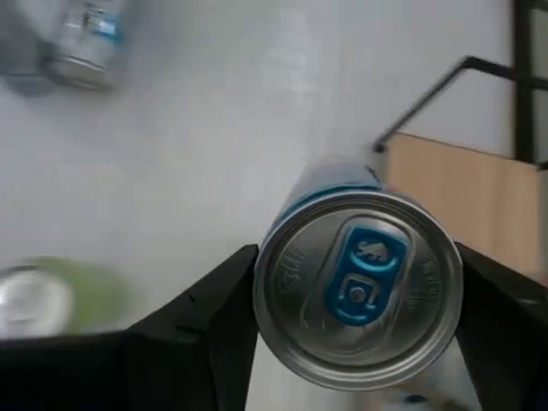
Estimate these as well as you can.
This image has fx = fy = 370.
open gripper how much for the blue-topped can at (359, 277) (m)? 0.052
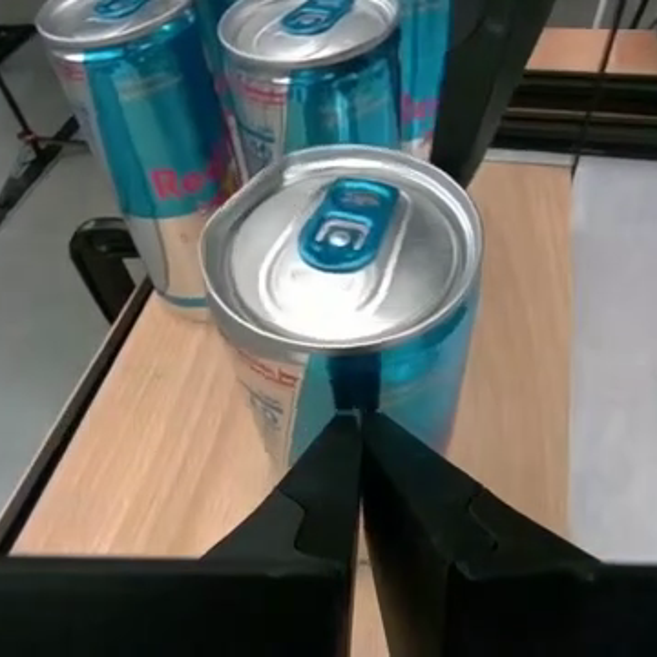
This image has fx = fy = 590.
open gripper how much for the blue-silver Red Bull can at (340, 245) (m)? 0.046
